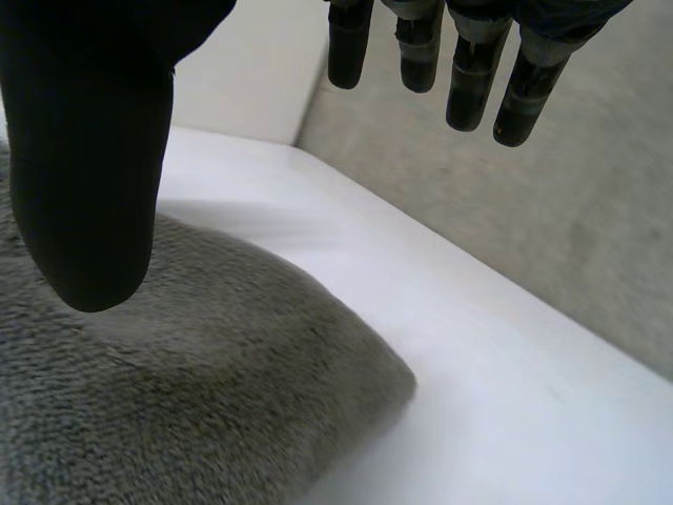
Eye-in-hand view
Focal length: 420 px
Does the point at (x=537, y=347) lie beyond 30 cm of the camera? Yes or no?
Yes
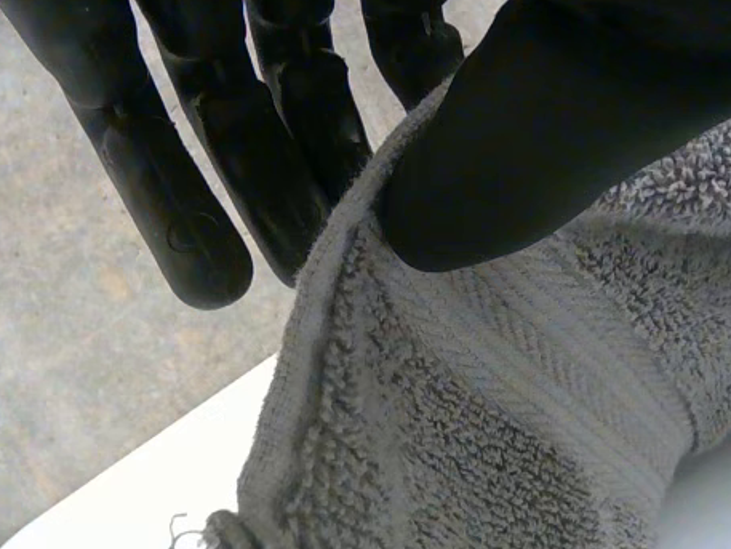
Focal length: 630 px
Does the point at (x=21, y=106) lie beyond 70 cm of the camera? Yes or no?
No
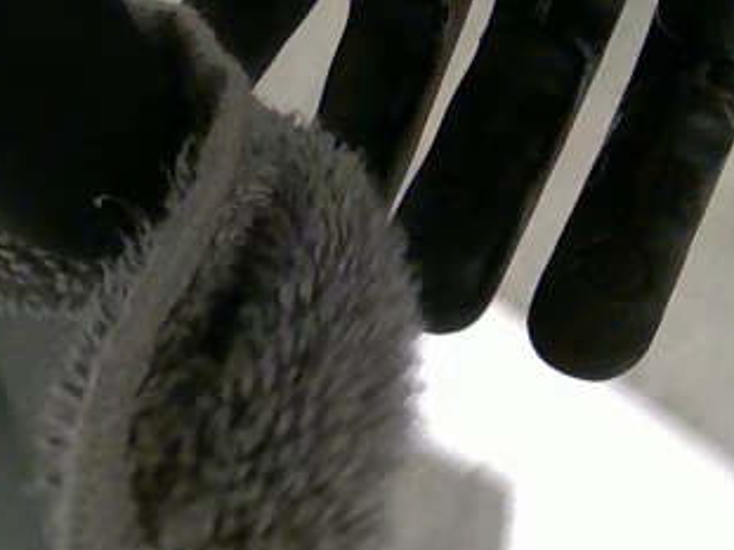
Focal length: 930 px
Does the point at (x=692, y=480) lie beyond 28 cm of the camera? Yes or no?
Yes
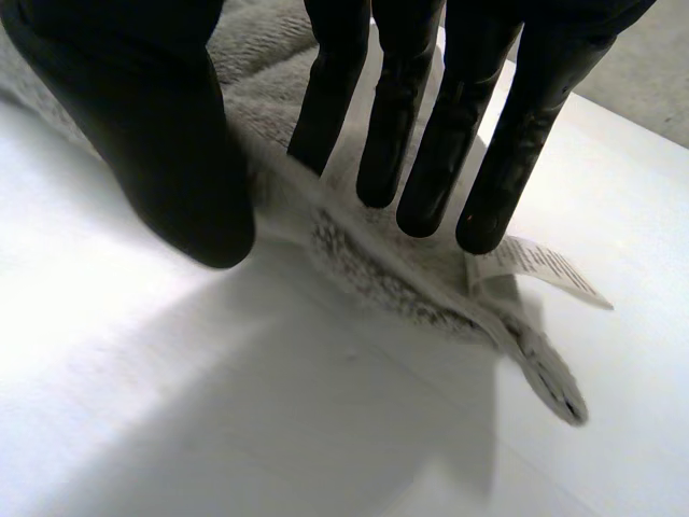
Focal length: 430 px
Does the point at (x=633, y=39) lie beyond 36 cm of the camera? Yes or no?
Yes
